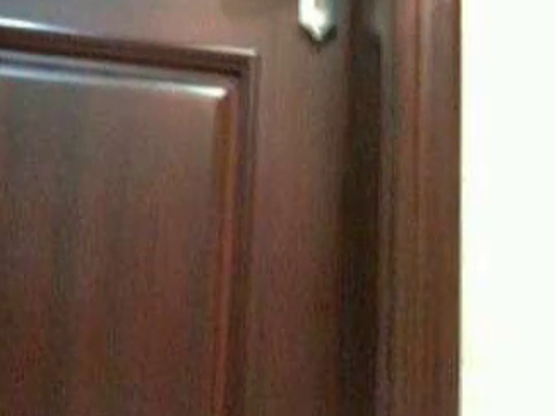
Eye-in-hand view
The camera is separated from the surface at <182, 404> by 610mm.
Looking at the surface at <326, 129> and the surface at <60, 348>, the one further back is the surface at <326, 129>.
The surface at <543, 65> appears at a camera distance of 639mm.
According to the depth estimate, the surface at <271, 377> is 631mm from the camera.
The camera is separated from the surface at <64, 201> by 615mm.
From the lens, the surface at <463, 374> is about 570mm away.
